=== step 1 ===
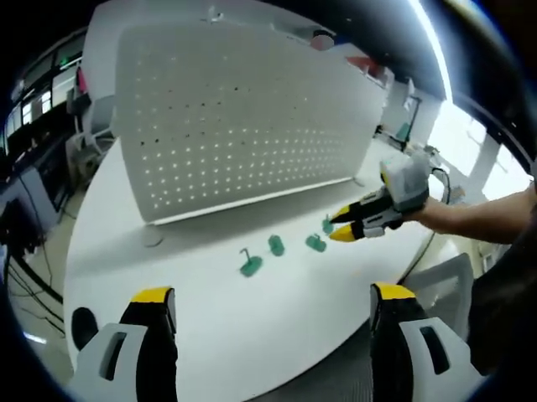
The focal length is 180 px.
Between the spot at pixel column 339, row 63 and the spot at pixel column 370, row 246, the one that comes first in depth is the spot at pixel column 339, row 63.
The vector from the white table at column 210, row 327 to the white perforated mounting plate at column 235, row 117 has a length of 13.2 in.
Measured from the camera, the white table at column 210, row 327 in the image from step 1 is 7.9 in away.
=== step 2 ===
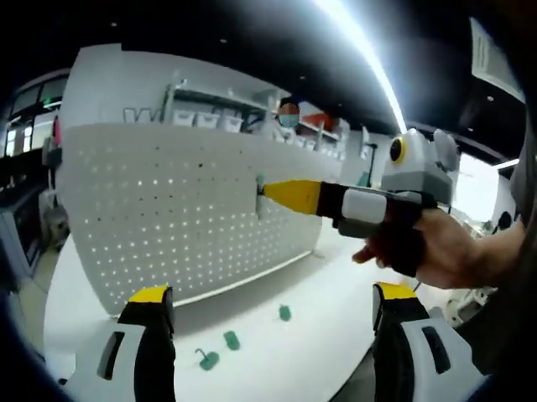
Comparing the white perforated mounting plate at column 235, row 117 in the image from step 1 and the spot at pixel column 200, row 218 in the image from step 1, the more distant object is the spot at pixel column 200, row 218 in the image from step 1.
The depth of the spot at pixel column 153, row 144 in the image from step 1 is 8.9 in.
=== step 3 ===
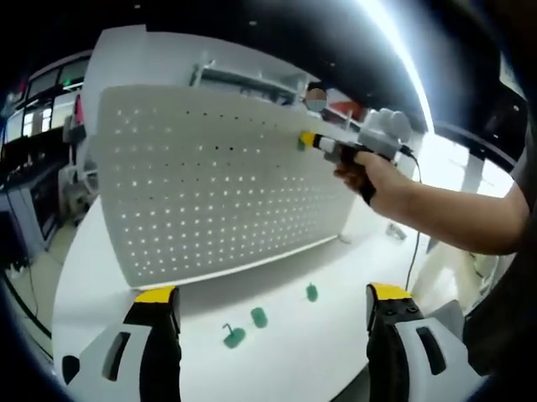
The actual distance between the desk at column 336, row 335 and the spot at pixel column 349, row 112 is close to 159.4 in.
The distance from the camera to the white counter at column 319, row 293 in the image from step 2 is 17.5 in.
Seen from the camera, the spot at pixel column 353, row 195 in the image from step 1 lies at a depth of 21.7 in.
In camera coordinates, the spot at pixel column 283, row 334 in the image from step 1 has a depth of 8.3 in.
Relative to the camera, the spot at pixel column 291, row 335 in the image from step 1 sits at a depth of 8.3 in.
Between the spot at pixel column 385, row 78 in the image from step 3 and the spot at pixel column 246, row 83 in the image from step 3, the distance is 102.8 in.
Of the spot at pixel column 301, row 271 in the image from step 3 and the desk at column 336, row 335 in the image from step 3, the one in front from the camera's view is the desk at column 336, row 335 in the image from step 3.
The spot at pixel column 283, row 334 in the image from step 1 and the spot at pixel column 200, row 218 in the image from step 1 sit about 11.0 in from each other.
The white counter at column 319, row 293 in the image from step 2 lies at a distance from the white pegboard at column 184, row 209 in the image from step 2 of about 16.0 in.
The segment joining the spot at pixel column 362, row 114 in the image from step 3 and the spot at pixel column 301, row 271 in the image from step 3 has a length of 213.3 in.
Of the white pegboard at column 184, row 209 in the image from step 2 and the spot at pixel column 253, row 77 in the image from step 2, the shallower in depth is the white pegboard at column 184, row 209 in the image from step 2.
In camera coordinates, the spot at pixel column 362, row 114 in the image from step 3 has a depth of 167.7 in.
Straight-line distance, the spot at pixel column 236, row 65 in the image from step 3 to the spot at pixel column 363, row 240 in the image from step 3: 118.5 in.
